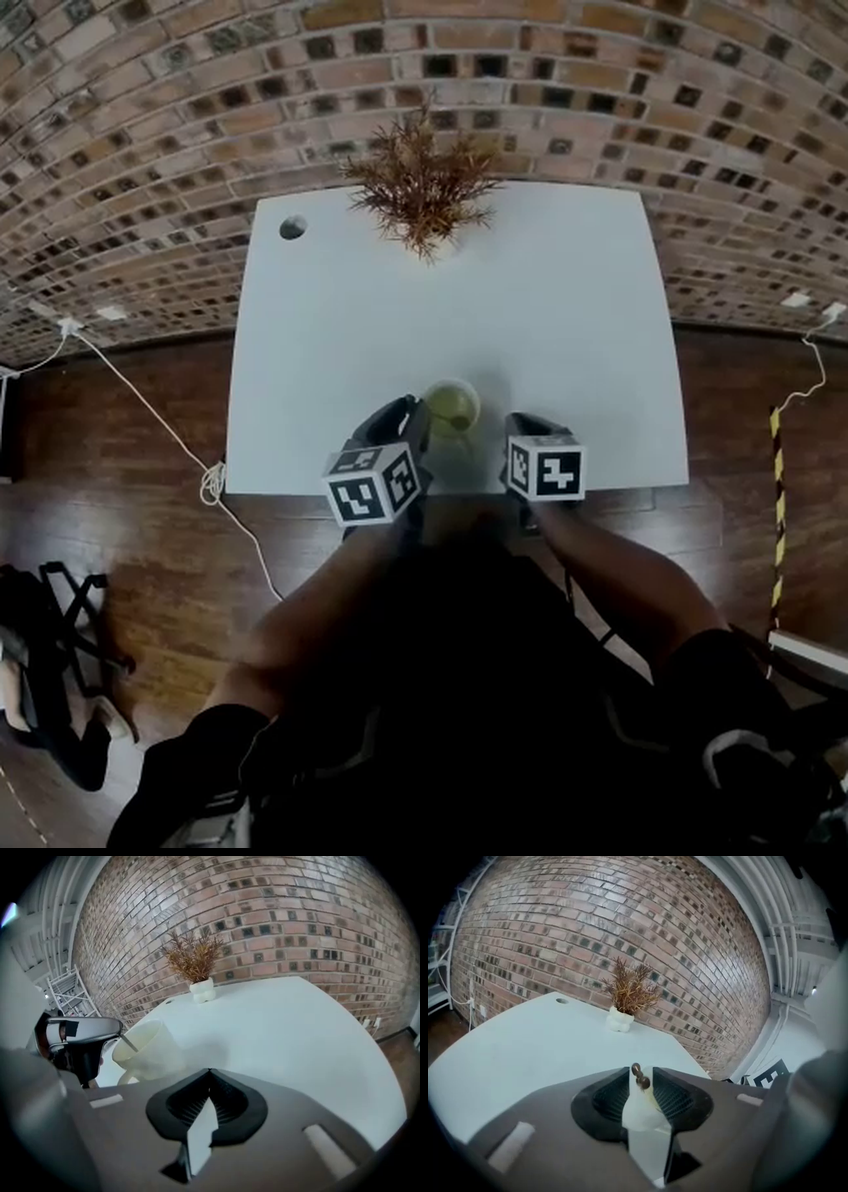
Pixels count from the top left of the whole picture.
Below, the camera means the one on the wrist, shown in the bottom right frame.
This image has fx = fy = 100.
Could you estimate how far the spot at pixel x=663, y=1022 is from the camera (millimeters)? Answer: 655 mm or so.
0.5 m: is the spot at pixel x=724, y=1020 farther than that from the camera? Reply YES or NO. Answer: YES
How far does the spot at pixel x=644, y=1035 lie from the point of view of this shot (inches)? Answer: The depth is 18.9 in.
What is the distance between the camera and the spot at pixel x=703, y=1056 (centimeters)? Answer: 98.1 cm or so.
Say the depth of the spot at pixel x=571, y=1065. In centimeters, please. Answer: Its depth is about 16.7 cm.
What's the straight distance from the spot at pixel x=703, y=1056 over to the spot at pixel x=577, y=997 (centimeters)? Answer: I'd say 129.2 cm.
